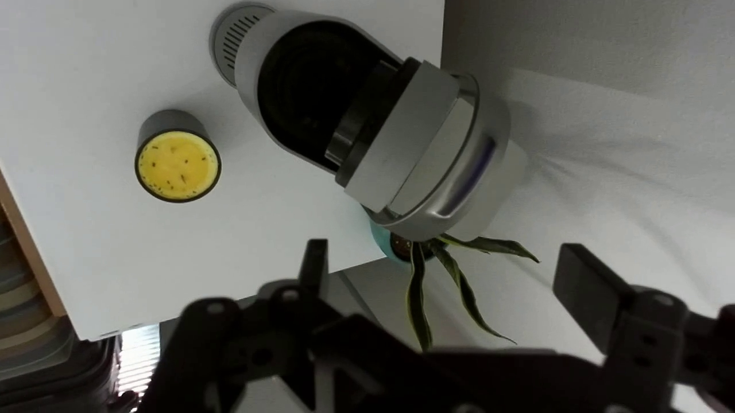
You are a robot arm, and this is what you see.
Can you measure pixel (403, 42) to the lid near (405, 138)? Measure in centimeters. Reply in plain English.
The actual distance between pixel (403, 42) and the lid near (405, 138) is close to 45.0 centimeters.
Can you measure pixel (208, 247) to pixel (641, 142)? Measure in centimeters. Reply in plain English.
The actual distance between pixel (208, 247) and pixel (641, 142) is close to 68.4 centimeters.
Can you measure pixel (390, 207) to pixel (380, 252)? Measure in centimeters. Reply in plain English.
The actual distance between pixel (390, 207) and pixel (380, 252) is close to 54.8 centimeters.
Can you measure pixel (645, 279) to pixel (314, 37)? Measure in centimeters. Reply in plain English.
The actual distance between pixel (645, 279) and pixel (314, 37) is close to 69.0 centimeters.
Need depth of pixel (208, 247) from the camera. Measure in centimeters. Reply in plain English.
From where the picture was taken, pixel (208, 247) is about 64.3 centimeters away.
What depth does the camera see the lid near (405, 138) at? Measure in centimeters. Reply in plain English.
The camera sees the lid near (405, 138) at a depth of 23.1 centimeters.
